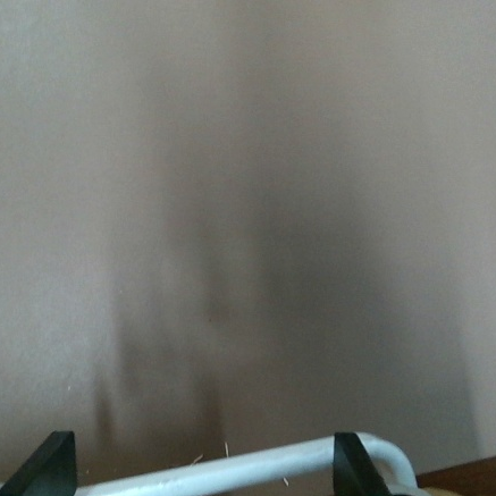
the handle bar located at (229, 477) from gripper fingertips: 0.6in
